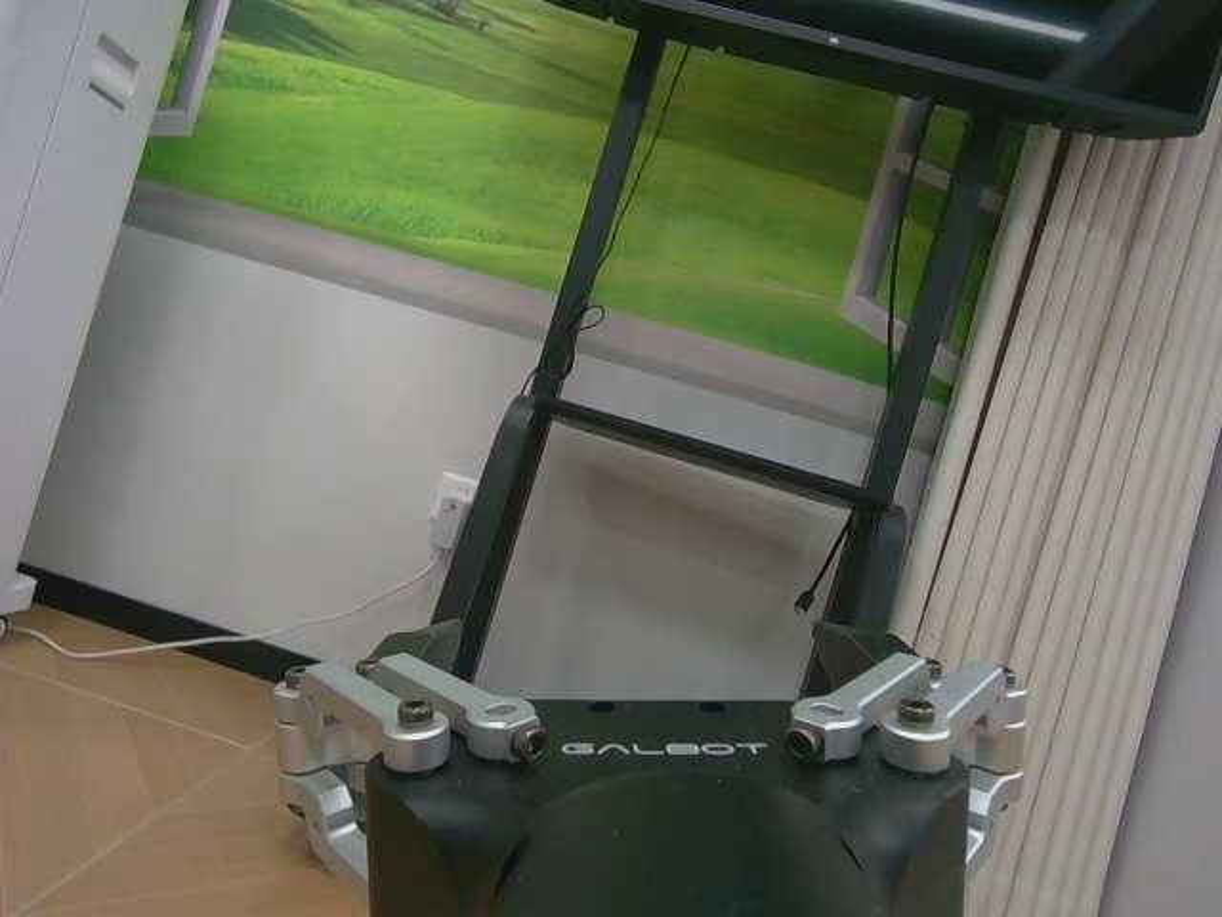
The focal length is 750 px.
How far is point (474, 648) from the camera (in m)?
1.133
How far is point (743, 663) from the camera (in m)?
1.242
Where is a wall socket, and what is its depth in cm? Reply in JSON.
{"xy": [455, 491], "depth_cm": 126.3}
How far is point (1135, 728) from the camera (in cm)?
106.0
